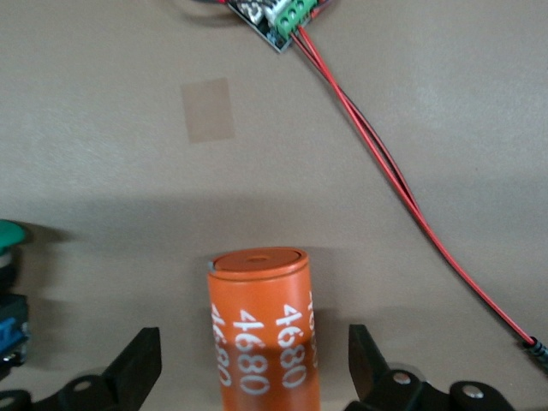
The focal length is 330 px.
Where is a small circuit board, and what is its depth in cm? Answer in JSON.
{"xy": [282, 17], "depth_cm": 14.4}
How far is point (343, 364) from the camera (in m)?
0.173
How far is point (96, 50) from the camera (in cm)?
16.2
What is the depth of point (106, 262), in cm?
17.2
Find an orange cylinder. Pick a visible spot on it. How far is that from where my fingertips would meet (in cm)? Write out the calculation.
Where the fingertips would meet: pixel (255, 334), depth ≈ 16.4 cm
Orange cylinder: pixel (261, 329), depth ≈ 12.9 cm
Forward = object depth − fingertip depth = 12.9 − 16.4 = -3.5 cm
Right of the fingertips ≈ 0.4 cm
Down from the fingertips ≈ -1.6 cm
Straight-line distance = √(forward² + right² + down²) = √((-3.5)² + 0.4² + (-1.6)²) = 3.9 cm
